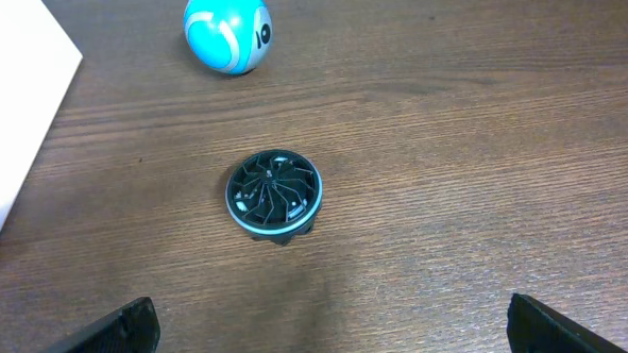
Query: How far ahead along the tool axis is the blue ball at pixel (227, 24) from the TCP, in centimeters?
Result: 17.0 centimeters
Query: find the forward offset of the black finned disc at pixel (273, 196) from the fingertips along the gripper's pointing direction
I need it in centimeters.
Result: 9.5 centimeters
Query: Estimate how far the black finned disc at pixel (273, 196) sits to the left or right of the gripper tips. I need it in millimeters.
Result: left 27 millimeters
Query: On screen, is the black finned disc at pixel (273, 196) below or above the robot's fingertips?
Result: above
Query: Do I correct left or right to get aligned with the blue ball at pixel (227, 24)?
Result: left
